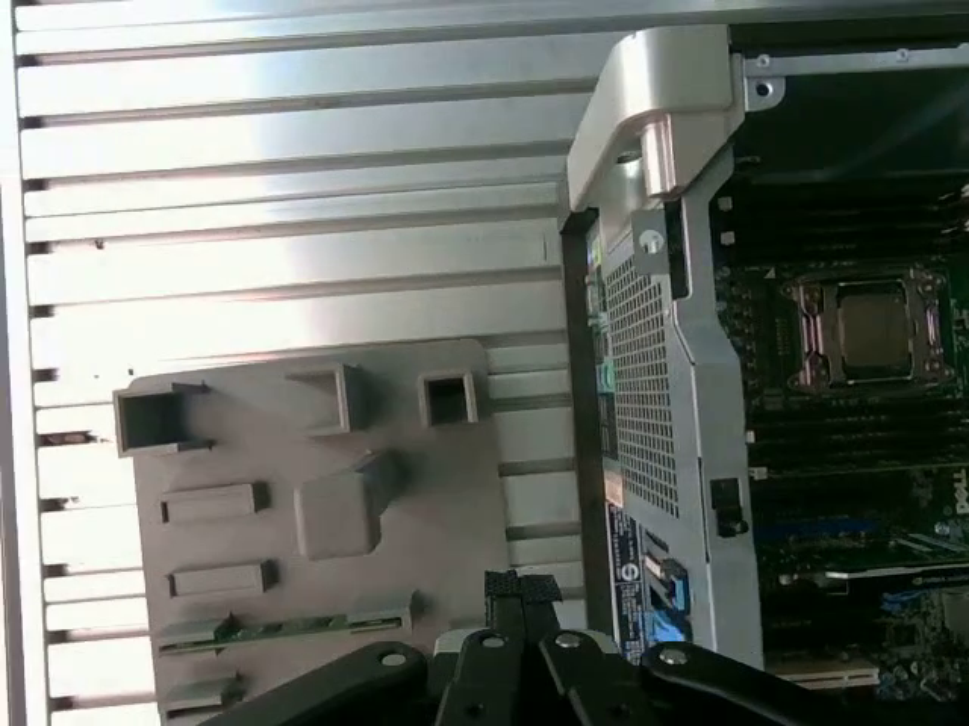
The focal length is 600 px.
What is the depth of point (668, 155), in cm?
21.1
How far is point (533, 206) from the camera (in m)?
0.375
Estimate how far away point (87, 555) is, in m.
0.362
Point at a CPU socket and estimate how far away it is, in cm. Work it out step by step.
Location: (869, 325)
Opposite edges: (800, 335), (939, 324)
Apparent size = sqrt((939 - 800)^2 + (335 - 324)^2) = 139 px
Real size ≈ 8.5 cm
Distance = focal length * real size / apparent size = 600 * 8.5 / 139 = 36.7 cm
